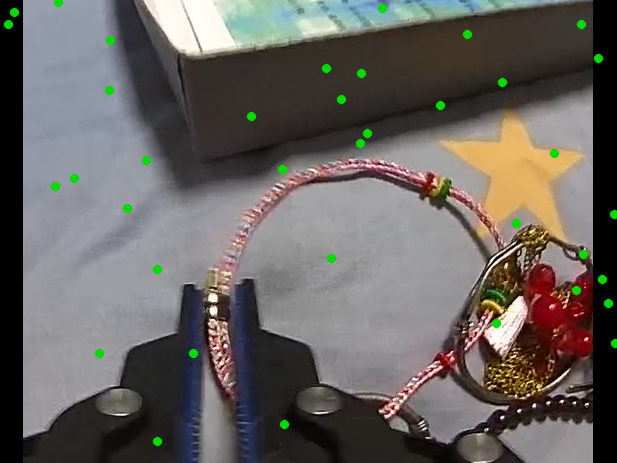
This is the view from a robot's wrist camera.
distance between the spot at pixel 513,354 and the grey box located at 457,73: 8.3 centimeters
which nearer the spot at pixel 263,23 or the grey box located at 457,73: the grey box located at 457,73
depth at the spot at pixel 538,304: 12.7 centimeters
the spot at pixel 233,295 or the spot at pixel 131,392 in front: the spot at pixel 131,392
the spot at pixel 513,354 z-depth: 13.2 centimeters
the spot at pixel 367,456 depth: 7.3 centimeters
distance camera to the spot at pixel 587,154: 16.1 centimeters
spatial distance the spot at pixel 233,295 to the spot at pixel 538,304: 7.9 centimeters
